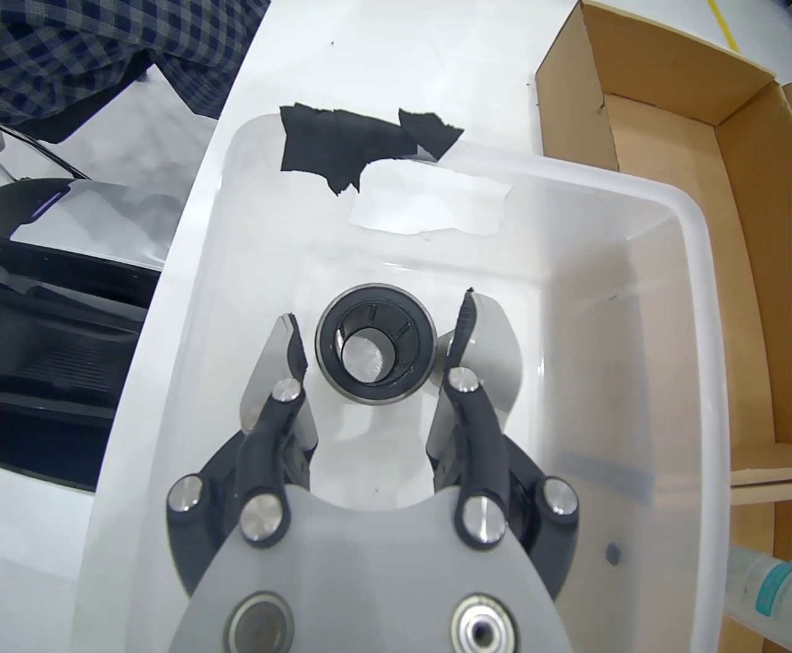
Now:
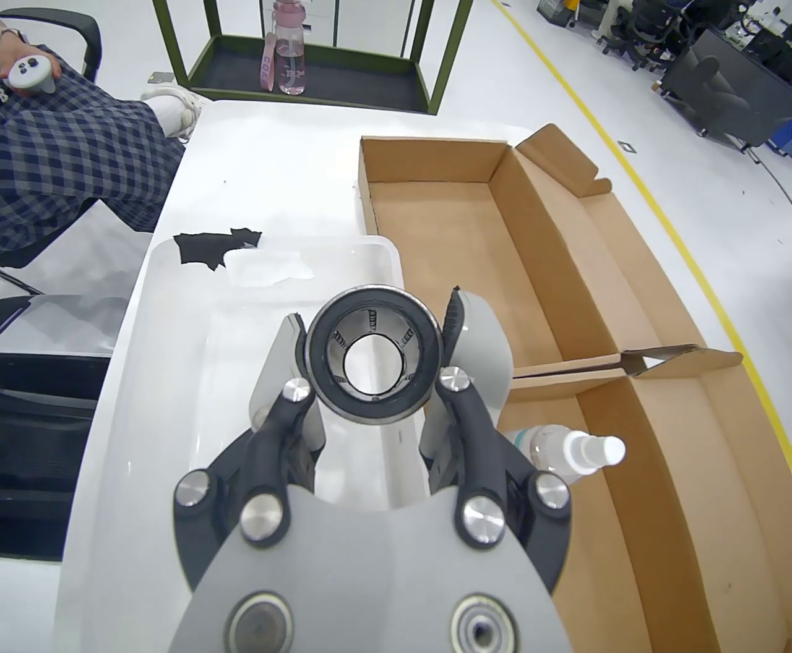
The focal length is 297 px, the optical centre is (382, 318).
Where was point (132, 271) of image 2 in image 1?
[189, 164]
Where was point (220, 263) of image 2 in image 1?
[353, 183]
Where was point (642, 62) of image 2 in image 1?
out of view
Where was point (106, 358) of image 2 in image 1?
[155, 272]
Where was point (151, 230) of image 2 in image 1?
[214, 115]
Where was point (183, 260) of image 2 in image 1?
[286, 163]
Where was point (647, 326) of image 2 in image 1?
out of view
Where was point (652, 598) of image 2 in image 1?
out of view
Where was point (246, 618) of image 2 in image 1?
on the gripper
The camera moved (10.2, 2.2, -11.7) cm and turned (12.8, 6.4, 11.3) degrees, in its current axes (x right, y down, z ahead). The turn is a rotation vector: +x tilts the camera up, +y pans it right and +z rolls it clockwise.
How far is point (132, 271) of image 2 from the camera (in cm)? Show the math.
Match in image 1: (189, 164)
Lens distortion: small
With the camera's turn undone = (189, 164) rotated by (-12.8, -6.4, -11.3) degrees = (134, 274)
Parallax in y = 274 − 271 = 3 px, too small to triangulate
Depth ≈ 94.2 cm
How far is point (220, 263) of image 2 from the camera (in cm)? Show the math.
Match in image 1: (353, 183)
Lens distortion: small
With the camera's turn undone = (353, 183) rotated by (-12.8, -6.4, -11.3) degrees = (304, 265)
Parallax in x = 304 − 220 = 84 px
Pixels from centre = 304 − 382 = -78 px
Depth = (focal length × move right − pixels from centre × move ahead) / parallax = (297 × 10.2 − (-78) × (-11.7)) / 84 = (3029.4 − 912.6) / 84 = 2116.8 / 84 = 25.2 cm
